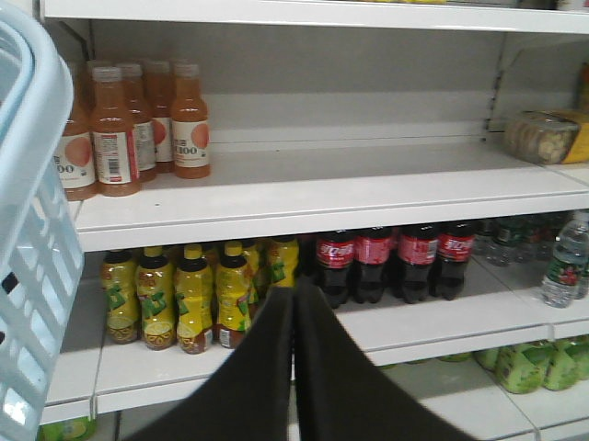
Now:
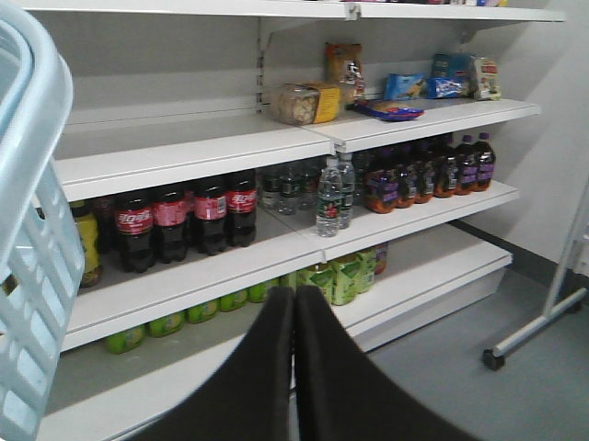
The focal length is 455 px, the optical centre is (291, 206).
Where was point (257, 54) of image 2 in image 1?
[494, 74]
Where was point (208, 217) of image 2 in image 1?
[414, 260]
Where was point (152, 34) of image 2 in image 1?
[382, 50]
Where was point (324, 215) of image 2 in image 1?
[557, 279]
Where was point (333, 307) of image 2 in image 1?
[544, 390]
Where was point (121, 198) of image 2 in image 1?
hidden
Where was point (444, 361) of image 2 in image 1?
out of view
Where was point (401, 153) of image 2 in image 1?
out of view
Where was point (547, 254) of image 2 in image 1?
out of view
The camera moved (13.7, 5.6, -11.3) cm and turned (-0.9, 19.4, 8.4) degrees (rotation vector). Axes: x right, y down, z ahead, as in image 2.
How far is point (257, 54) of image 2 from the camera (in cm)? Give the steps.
In image 1: (494, 74)
Lens distortion: small
Without the rotation = (494, 74) rotated by (0.9, -19.4, -8.4) degrees = (309, 61)
Parallax in x = 309 - 257 = 52 px
Pixels from centre = 309 - 291 = 18 px
Depth = (focal length * move right - pixels from centre * move ahead) / parallax = (455 * 13.7 - 18 * (-11.3)) / 52 = (6233.5 - (-203.4)) / 52 = 6436.9 / 52 = 123.8 cm
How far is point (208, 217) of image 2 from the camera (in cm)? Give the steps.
In image 1: (414, 260)
Lens distortion: small
Without the rotation = (414, 260) rotated by (0.9, -19.4, -8.4) degrees = (263, 244)
Parallax in x = 263 - 208 = 55 px
Pixels from centre = 263 - 291 = -28 px
Depth = (focal length * move right - pixels from centre * move ahead) / parallax = (455 * 13.7 - (-28) * (-11.3)) / 55 = (6233.5 - 316.4) / 55 = 5917.1 / 55 = 107.6 cm
